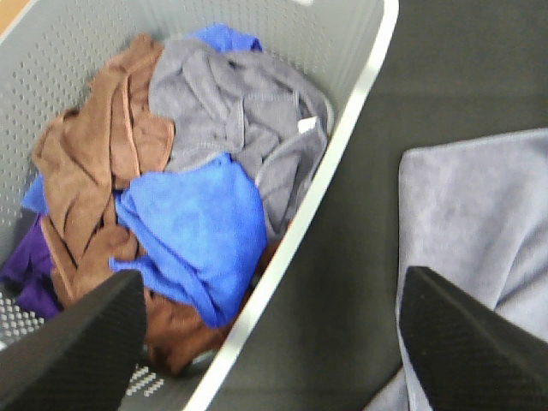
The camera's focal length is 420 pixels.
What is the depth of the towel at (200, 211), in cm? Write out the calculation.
True size ~ 13.4 cm
Edges: (155, 290), (231, 161)
Size in pixels = sqrt((231 - 155)**2 + (290 - 161)**2) = 150 px
Distance = focal length * true size / size in pixels = 420 * 13.4 / 150 = 37.5 cm
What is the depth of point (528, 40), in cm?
52.3
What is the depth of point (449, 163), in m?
0.472
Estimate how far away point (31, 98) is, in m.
0.371
